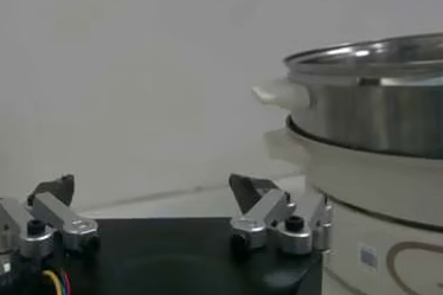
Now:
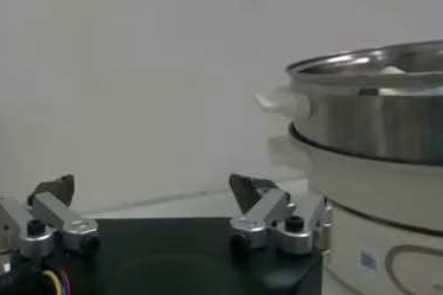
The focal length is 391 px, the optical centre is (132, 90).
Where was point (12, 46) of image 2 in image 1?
[1, 38]
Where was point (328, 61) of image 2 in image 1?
[327, 53]
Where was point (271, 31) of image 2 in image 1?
[267, 24]
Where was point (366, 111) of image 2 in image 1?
[367, 103]
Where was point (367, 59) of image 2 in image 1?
[367, 52]
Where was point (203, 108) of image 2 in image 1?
[197, 103]
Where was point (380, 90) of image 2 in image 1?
[382, 80]
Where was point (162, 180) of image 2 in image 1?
[155, 176]
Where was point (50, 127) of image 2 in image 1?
[40, 121]
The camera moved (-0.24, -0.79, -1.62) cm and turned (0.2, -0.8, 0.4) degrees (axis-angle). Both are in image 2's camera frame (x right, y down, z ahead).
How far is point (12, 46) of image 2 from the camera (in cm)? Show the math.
In image 1: (1, 38)
Lens distortion: small
Corrected for the turn = (1, 38) rotated by (-0.2, 0.8, -0.4) degrees = (7, 41)
Disparity in x = 7 - 12 = -5 px, too small to triangulate
Depth by eye ≈ 66.1 cm
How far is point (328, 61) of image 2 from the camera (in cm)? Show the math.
In image 1: (327, 53)
Lens distortion: small
Corrected for the turn = (327, 53) rotated by (-0.2, 0.8, -0.4) degrees = (334, 53)
Disparity in y = 53 - 61 = -8 px, too small to triangulate
Depth by eye ≈ 50.0 cm
